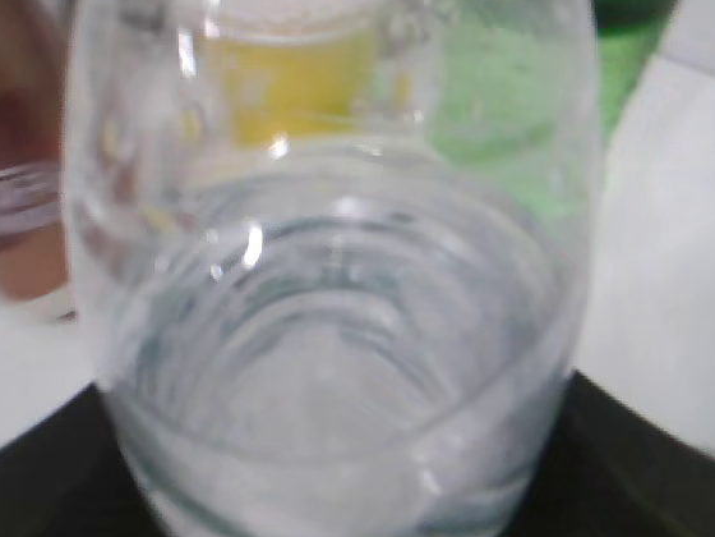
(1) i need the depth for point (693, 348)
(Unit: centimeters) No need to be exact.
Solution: 19 cm.
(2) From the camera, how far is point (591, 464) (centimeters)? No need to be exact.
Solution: 7 cm.
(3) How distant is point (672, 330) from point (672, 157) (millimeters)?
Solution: 85 mm.
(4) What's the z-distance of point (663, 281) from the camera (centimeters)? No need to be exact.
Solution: 20 cm.
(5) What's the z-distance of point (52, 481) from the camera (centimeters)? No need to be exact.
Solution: 7 cm.
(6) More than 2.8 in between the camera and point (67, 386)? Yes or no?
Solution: Yes.
